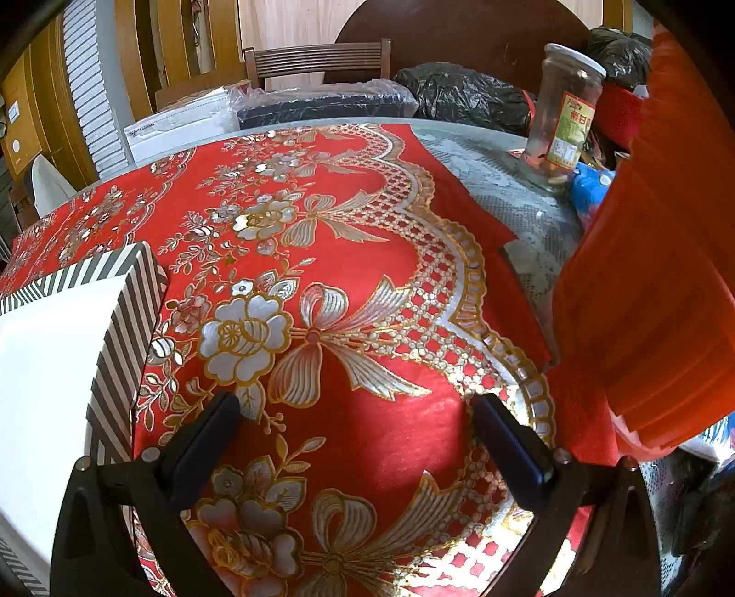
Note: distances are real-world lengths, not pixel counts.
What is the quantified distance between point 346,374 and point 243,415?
0.050 metres

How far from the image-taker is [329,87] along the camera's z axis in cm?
44.7

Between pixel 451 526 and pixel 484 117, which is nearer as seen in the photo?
pixel 451 526

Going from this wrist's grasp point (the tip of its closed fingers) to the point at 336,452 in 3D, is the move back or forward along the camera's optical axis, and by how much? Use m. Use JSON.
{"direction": "back", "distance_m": 0.027}

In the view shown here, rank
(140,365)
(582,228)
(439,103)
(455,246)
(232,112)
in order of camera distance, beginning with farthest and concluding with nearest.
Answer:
(439,103) > (232,112) > (582,228) > (455,246) > (140,365)

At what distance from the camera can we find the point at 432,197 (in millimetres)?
207

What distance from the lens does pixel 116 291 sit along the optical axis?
103 millimetres

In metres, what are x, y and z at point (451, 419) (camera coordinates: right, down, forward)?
(0.041, 0.044, 0.108)

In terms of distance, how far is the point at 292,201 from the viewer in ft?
0.678

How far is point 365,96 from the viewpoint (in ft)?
1.247

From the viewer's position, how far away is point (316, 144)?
0.285 meters

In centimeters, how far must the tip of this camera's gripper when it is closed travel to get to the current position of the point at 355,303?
4.5

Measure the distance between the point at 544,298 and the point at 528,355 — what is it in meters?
0.031

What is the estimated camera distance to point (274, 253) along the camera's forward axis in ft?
0.558

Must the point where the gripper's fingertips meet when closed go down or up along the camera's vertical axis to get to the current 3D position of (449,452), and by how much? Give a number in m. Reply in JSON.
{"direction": "down", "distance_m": 0.019}

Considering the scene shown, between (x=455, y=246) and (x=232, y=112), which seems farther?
(x=232, y=112)

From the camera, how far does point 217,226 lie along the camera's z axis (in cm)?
19.2

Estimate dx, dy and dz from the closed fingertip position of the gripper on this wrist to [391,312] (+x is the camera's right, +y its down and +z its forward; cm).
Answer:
(1.7, -3.8, 1.3)

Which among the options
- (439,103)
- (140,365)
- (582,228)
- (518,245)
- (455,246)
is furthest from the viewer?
(439,103)

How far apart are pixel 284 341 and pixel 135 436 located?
0.095m

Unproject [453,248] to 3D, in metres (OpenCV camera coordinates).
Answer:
(0.063, -0.042, 0.168)

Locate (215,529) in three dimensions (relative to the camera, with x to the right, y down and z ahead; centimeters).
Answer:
(-5.7, 8.7, 7.9)

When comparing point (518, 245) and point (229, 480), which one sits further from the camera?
point (518, 245)

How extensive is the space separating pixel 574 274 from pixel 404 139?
0.905 ft

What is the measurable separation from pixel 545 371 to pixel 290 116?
50.4 cm

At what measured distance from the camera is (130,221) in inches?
8.45

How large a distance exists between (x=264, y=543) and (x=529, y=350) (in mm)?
144
